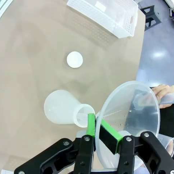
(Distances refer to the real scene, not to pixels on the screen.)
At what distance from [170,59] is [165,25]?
83.2 cm

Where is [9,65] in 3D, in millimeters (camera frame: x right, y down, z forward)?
(-222, -63, 325)

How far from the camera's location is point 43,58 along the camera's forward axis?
14.82 inches

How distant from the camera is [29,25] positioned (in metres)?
0.35

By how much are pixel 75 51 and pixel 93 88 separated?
14.6cm

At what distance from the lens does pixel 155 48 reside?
86.07 inches

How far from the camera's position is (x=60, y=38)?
1.323 ft

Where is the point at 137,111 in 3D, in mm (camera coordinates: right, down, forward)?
(80, 39, 195)

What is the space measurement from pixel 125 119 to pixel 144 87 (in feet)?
0.21

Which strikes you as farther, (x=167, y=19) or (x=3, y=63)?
(x=167, y=19)

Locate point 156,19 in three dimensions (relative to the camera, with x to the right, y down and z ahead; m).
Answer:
(1.066, -1.053, 1.634)

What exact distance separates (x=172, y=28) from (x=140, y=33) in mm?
3190

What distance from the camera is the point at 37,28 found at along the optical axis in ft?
1.20

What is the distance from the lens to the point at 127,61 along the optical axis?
0.55 meters

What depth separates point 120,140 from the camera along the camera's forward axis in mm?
108

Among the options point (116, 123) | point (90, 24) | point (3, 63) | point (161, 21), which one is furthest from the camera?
point (161, 21)

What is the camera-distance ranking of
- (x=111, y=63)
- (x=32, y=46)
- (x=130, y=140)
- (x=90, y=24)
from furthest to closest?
(x=111, y=63) → (x=90, y=24) → (x=32, y=46) → (x=130, y=140)

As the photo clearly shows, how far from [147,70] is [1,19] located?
2136 mm

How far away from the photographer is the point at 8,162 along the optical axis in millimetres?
305

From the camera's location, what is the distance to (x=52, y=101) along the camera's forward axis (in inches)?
15.17

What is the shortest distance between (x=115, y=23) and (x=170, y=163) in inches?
18.37

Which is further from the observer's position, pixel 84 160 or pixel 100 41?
pixel 100 41

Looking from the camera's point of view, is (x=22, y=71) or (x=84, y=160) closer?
(x=84, y=160)
